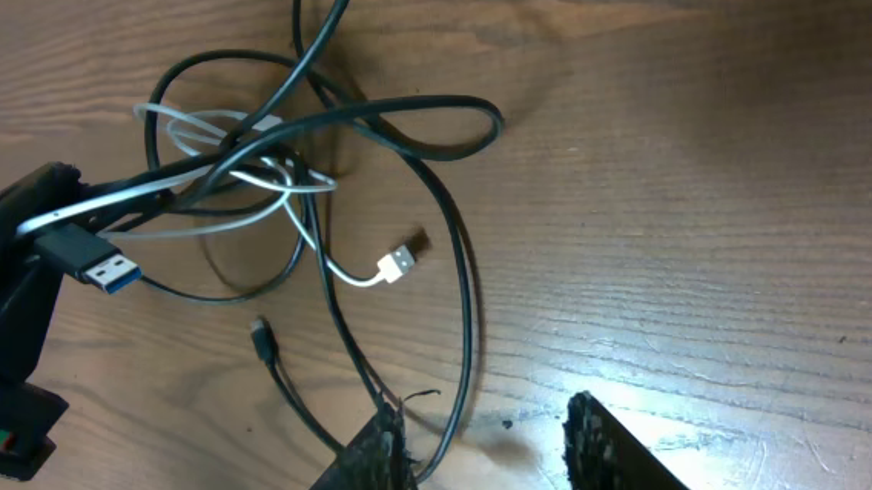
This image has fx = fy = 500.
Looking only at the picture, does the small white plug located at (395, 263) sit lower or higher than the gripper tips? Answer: higher
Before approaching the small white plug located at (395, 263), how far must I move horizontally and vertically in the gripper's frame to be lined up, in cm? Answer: 4.3 cm to the left, 4.2 cm down
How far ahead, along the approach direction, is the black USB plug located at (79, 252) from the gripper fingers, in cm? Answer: 9.1 cm
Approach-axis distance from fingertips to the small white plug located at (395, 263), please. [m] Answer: 0.177 m
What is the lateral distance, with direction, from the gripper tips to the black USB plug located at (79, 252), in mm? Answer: 143 mm to the left
